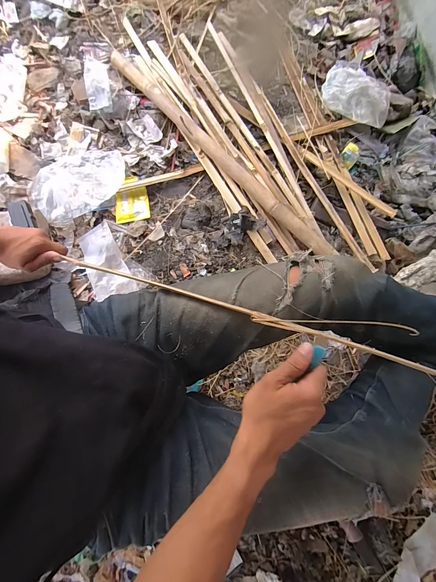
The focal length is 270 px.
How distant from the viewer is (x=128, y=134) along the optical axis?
0.854m

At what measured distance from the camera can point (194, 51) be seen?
0.899 m

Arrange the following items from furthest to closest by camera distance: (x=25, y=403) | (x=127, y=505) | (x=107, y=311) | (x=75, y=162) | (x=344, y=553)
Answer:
(x=75, y=162) > (x=344, y=553) > (x=107, y=311) > (x=127, y=505) > (x=25, y=403)

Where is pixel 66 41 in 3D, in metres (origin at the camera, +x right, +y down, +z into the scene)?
(-0.501, -0.822, 0.898)

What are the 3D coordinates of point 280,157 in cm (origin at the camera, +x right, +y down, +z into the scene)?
(18.9, -40.2, 82.4)

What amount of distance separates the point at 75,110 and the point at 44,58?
212mm

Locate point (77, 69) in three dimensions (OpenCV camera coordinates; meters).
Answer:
(-0.452, -0.715, 0.877)

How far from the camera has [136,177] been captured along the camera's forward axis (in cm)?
83.3

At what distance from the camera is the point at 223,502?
0.283m

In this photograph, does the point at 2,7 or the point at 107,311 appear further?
the point at 2,7

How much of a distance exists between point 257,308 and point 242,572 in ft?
2.160

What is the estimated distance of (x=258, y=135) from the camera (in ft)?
2.795

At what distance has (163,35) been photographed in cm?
90.2

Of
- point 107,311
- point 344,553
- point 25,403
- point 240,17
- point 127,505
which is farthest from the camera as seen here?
point 240,17

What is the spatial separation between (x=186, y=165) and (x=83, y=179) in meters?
0.311

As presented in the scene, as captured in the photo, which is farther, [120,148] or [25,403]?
[120,148]

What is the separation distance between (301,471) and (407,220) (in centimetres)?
78.4

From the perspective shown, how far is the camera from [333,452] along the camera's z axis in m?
0.410

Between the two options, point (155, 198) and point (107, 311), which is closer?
point (107, 311)

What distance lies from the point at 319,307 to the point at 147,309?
0.902ft

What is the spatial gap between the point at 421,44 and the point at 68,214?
126.0 cm

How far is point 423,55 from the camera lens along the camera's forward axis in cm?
89.6

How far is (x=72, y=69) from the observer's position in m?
0.879
